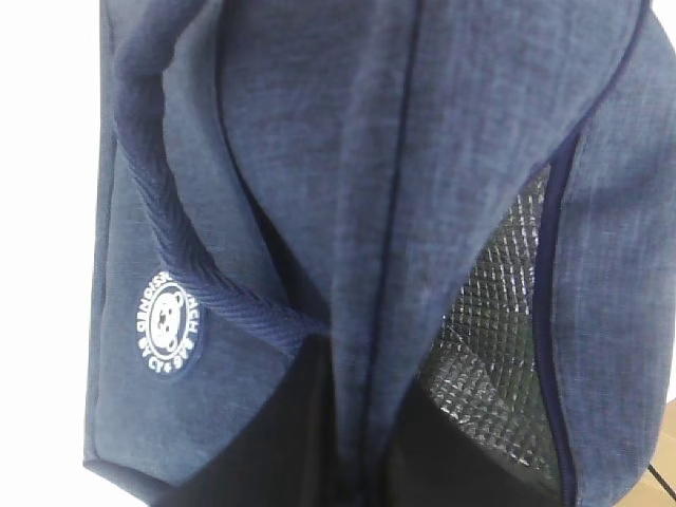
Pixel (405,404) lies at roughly 87 millimeters from the camera.
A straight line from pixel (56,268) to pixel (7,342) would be 47 millimeters long.
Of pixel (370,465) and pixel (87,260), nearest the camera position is pixel (370,465).
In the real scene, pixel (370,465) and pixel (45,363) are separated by 270 millimeters, point to point.
